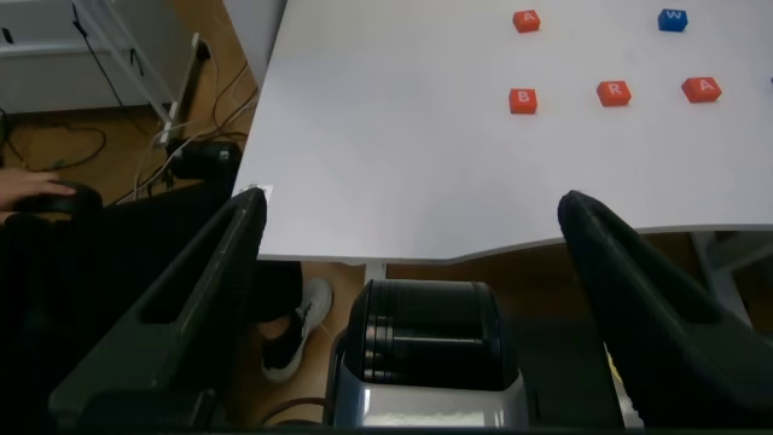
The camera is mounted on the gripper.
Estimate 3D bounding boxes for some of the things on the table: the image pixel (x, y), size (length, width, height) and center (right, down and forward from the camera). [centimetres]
1. red letter block: [521, 100], [3.0, 2.7, 1.7], [17.4, -14.4, 50.1] cm

